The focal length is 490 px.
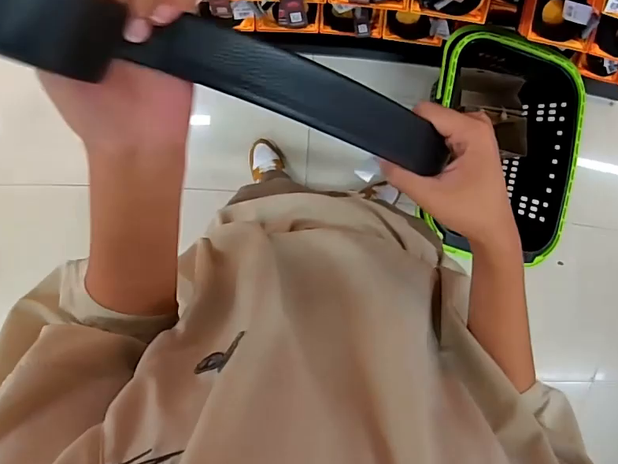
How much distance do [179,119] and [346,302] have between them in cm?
20.6

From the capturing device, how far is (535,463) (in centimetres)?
30.7

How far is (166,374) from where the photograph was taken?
0.903 feet

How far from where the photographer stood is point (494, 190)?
0.34 meters

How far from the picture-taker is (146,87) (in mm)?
240

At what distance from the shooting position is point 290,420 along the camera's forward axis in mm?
245

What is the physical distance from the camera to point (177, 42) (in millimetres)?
236

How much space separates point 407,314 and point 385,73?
1136 millimetres

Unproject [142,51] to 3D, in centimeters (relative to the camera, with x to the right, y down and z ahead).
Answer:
(-8.4, -9.5, 23.0)

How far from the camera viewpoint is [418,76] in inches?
53.84

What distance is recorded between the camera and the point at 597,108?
144.2 centimetres

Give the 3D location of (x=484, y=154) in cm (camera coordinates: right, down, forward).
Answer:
(12.3, -5.5, 32.3)

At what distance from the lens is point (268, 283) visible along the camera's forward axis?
0.35 metres

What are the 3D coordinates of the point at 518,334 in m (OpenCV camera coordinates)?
(0.181, 0.084, 0.384)
